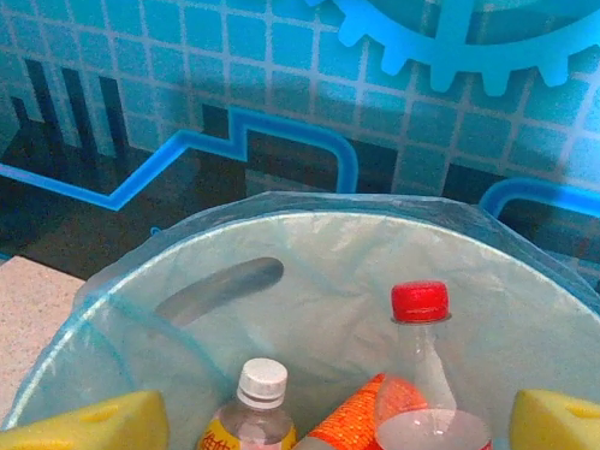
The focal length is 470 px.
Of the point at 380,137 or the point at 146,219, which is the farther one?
the point at 146,219

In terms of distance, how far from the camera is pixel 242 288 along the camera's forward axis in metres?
0.29

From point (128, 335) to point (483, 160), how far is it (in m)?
0.26

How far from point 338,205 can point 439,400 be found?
0.391 ft

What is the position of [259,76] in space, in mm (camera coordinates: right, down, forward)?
(-32, -117, 376)

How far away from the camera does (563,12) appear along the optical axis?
10.63 inches

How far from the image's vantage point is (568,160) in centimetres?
31.3

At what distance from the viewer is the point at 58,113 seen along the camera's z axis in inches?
19.38

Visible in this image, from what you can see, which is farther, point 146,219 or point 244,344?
point 146,219

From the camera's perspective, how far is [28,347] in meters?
0.56

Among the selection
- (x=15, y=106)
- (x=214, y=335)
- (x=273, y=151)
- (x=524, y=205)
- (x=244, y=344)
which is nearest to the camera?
(x=214, y=335)

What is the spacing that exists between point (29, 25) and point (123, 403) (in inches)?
18.43

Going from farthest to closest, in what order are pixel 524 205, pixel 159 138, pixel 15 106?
pixel 15 106 → pixel 159 138 → pixel 524 205

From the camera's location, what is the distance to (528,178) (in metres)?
0.33

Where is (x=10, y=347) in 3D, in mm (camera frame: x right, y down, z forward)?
(-332, 140, 555)

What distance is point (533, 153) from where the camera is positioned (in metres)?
0.32

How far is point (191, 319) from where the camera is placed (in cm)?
26.6

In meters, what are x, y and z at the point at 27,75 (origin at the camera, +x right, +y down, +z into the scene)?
(-0.266, -0.146, 0.479)

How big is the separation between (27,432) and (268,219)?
200 millimetres

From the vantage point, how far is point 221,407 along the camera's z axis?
0.31m

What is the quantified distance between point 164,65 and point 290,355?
0.26m

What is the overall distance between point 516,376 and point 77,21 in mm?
437

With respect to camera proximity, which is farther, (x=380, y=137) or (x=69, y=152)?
(x=69, y=152)
